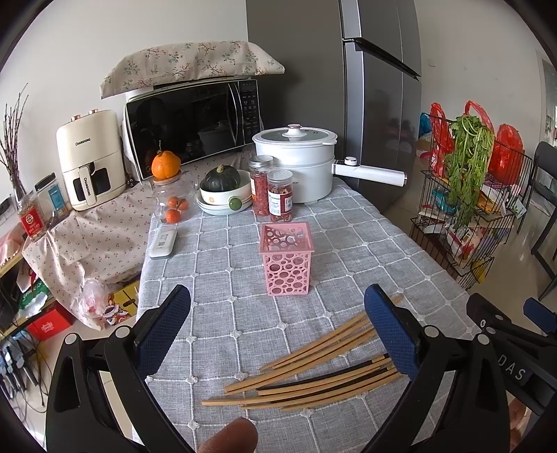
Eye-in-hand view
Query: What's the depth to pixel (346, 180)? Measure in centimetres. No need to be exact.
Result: 74 cm
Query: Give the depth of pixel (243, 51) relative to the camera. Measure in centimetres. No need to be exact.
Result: 50 cm
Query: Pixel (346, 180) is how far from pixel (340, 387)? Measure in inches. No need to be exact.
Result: 26 in
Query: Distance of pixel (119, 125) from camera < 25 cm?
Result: no
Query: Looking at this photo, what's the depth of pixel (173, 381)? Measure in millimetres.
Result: 210 mm
